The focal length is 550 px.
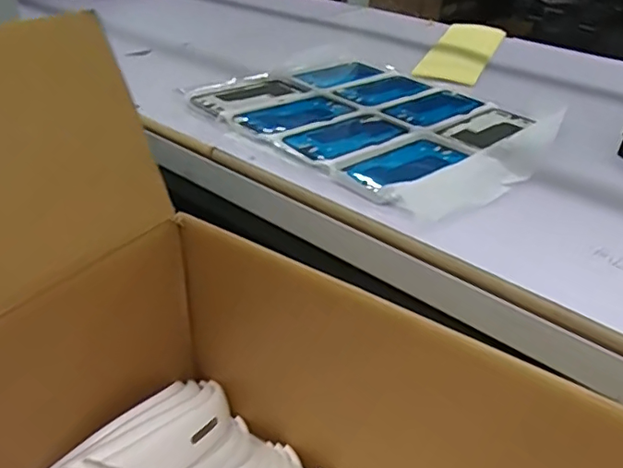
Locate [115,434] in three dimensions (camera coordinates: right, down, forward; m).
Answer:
(-0.193, 0.198, 0.544)

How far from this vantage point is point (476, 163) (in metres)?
0.606

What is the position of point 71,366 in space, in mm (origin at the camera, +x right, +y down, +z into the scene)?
(-229, 127, 527)

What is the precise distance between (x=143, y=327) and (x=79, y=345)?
2.81 inches

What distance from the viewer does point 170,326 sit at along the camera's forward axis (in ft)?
2.005

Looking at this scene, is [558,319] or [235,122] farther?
[235,122]

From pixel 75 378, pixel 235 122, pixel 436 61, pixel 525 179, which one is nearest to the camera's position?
pixel 75 378

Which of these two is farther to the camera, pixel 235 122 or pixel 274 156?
pixel 235 122

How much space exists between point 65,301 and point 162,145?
0.634 ft

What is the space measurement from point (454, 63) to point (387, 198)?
63.0 centimetres

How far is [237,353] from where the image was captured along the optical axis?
63.8 cm

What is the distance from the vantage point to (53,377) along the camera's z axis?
20.23 inches

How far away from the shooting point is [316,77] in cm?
91.0

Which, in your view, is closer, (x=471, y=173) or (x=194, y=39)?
(x=471, y=173)

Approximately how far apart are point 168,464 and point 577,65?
1.020 m

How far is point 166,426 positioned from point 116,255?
0.586 feet

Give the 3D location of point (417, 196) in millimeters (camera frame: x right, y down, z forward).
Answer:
(104, -37, 539)

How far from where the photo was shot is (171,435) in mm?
547

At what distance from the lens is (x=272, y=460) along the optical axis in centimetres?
59.5

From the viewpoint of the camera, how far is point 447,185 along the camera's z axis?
1.825ft

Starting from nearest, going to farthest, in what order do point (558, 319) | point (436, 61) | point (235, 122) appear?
point (558, 319) < point (235, 122) < point (436, 61)

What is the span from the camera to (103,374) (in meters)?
0.560

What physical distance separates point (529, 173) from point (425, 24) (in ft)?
2.832
